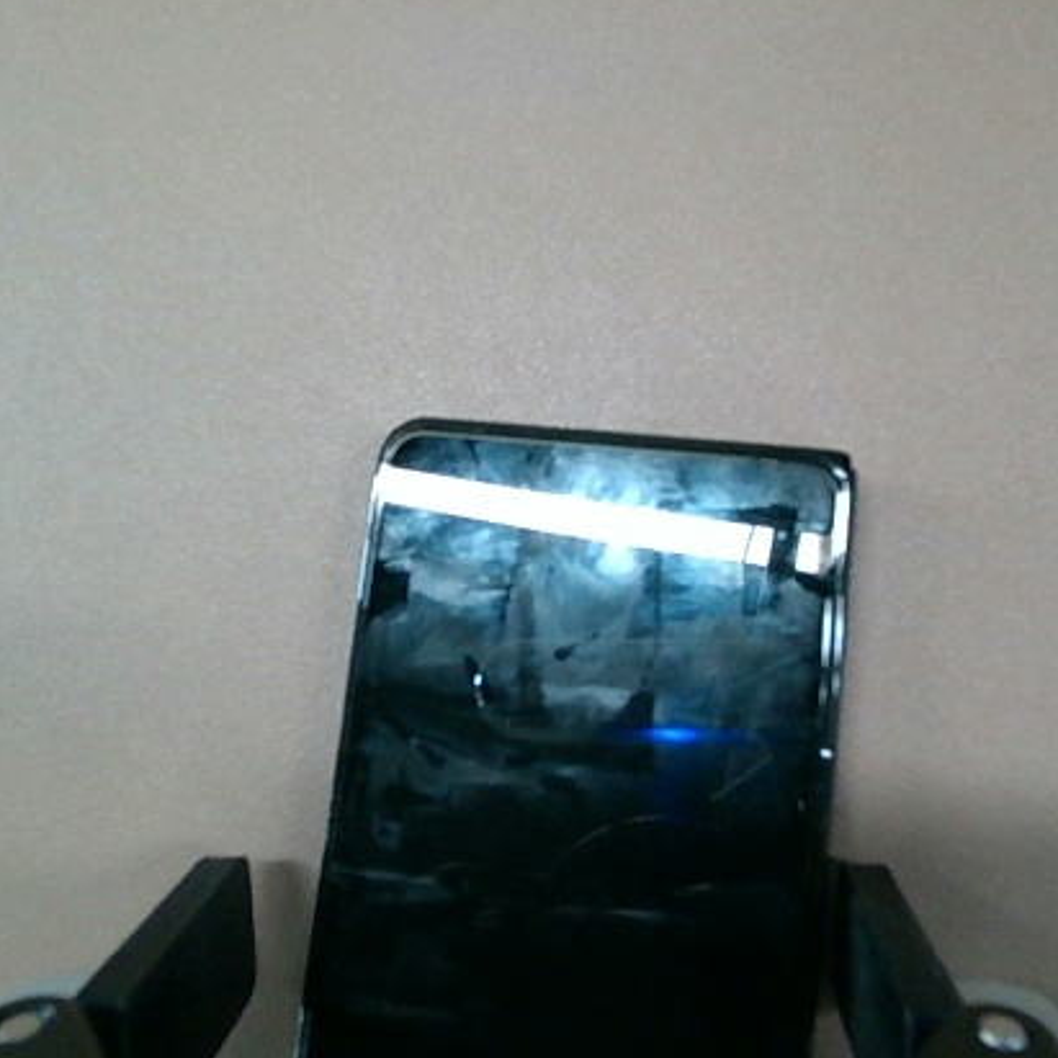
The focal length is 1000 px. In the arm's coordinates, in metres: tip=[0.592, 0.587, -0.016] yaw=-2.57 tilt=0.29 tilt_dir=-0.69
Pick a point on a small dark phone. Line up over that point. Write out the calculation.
Small dark phone: pixel (570, 907)
Spot straight below the gripper: (553, 889)
Offset right in the image: about 0.006 m
Offset up in the image: about 0.001 m
Image right, in the arm's axes = (cos(yaw), sin(yaw)) = (cos(-2.57), sin(-2.57)) = (-0.841, -0.541)
Image up, in the arm's axes = (-sin(yaw), cos(yaw)) = (0.541, -0.841)
Move = offset right * image right + offset up * image up = 0.006 * (-0.841, -0.541) + 0.001 * (0.541, -0.841) = (-0.005, -0.004) m
Goal = tip + move = (0.592, 0.587) + (-0.005, -0.004) = (0.587, 0.583) m
Length of the move = sqrt((-0.005)^2 + (-0.004)^2) = 0.006 m
Lined up to begin with (within 0.02 m)? 0.006 < 0.02, so yes
